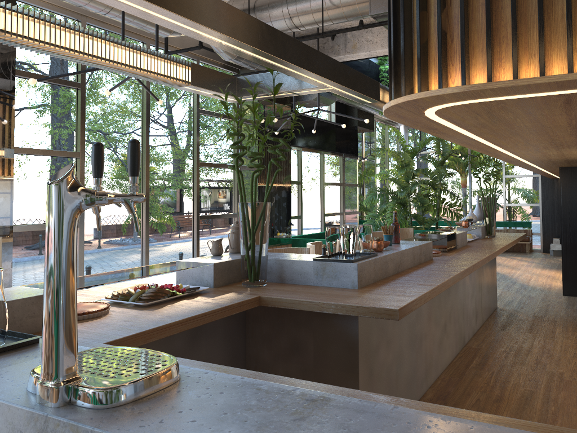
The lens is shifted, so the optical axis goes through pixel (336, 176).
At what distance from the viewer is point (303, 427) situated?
0.87 meters

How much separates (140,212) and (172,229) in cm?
63

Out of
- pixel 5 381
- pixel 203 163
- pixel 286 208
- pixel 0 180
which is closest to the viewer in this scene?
pixel 5 381

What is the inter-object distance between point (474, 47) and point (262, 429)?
5.83ft

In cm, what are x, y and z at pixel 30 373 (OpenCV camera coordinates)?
(-65, 42, 106)

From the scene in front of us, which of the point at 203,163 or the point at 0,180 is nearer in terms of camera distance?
the point at 0,180

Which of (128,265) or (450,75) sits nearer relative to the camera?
(450,75)

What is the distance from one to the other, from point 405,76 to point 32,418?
1896 millimetres

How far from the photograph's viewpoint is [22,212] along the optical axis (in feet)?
17.4

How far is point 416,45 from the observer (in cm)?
236

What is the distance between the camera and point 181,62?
3.11 metres

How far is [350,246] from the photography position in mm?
3055

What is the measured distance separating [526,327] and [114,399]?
5894 millimetres

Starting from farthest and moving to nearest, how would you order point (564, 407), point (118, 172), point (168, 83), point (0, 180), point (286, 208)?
point (286, 208)
point (118, 172)
point (0, 180)
point (564, 407)
point (168, 83)

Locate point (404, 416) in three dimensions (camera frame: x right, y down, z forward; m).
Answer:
(0.12, 0.43, 0.90)

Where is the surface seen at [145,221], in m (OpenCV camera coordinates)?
(-2.55, 0.61, 6.67)

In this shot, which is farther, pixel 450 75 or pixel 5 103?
pixel 5 103

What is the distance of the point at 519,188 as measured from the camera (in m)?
14.2

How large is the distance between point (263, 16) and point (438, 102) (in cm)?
393

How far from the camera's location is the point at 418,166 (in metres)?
15.6

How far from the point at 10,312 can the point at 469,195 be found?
545 inches

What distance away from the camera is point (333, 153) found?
11574 mm

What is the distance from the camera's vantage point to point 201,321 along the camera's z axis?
238 centimetres
